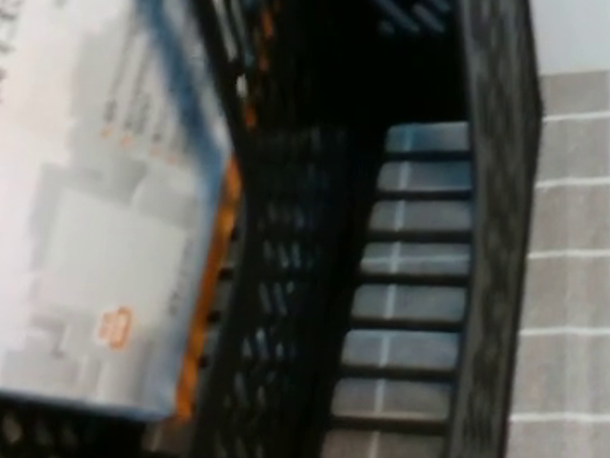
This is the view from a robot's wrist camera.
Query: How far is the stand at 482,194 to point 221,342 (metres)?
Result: I get 0.099 m.
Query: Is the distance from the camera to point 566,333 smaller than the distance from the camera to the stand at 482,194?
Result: No.
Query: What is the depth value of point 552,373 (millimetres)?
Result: 428 mm.
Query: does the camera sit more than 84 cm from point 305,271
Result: No.
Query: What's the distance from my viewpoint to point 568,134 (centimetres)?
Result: Its depth is about 50.4 cm.
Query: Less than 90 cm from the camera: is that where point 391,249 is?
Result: Yes.
